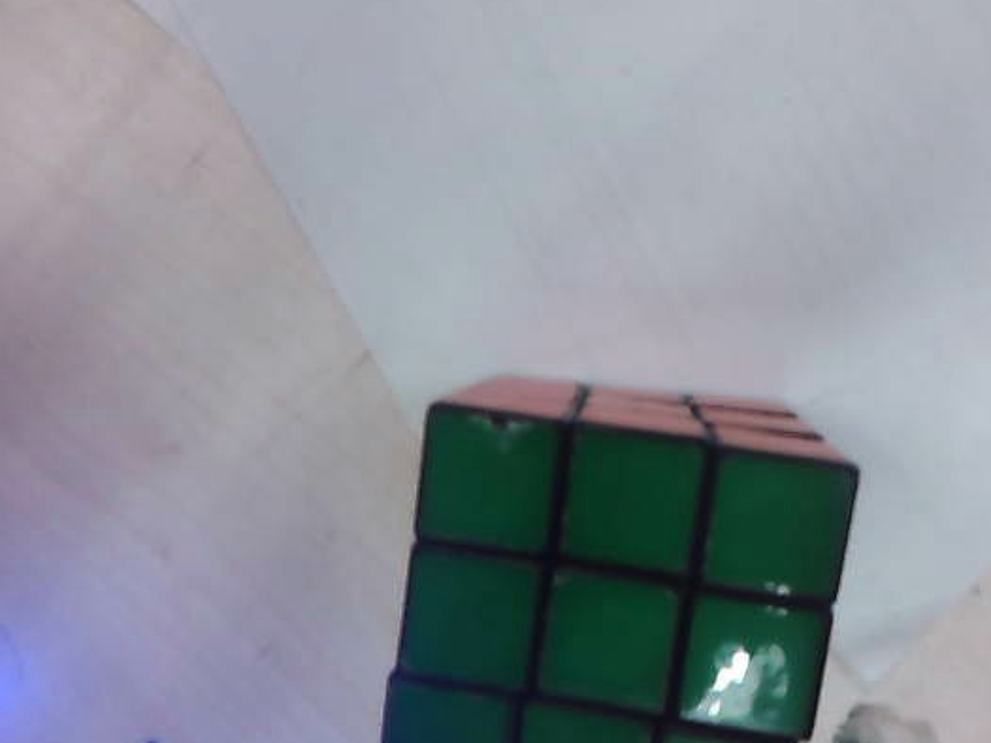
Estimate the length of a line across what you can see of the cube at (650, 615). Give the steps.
True size: about 5.8 cm
Endpoints: (409, 572), (826, 648)
Apparent size = sqrt((826 - 409)^2 + (648 - 572)^2) = 424 px
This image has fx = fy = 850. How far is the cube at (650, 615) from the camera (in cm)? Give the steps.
Depth = focal length * true size / apparent size = 850 * 5.8 / 424 = 11.6 cm
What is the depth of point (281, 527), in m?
0.182
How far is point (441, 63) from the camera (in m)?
0.166
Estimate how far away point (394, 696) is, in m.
0.123
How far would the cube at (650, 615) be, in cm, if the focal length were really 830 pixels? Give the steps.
Depth = focal length * true size / apparent size = 830 * 5.8 / 424 = 11.4 cm
